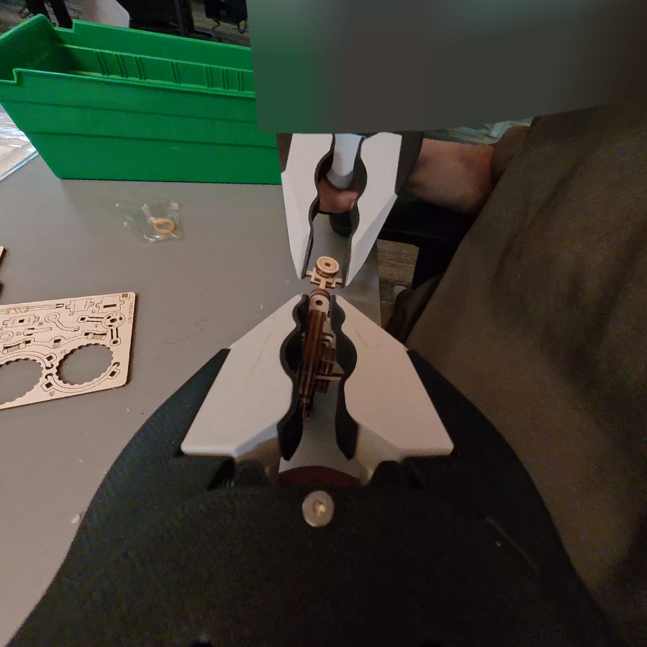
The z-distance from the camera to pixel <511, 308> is 202 mm.
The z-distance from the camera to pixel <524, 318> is 191 mm.
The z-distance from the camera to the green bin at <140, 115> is 285 mm.
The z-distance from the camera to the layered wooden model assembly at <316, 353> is 140 mm.
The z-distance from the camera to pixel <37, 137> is 282 mm.
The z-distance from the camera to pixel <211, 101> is 286 mm.
